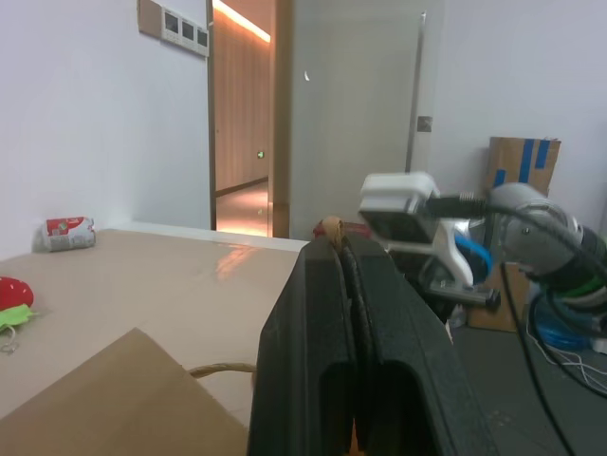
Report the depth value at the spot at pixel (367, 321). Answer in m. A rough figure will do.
0.06 meters.
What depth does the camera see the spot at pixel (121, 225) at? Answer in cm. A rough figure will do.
93 centimeters.
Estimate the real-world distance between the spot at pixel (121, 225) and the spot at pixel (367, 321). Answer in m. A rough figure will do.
0.99 meters.
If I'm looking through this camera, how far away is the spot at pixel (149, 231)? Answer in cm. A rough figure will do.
89 centimeters.
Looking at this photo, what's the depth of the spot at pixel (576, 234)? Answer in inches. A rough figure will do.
11 inches.
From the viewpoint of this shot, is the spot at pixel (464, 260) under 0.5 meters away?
Yes.
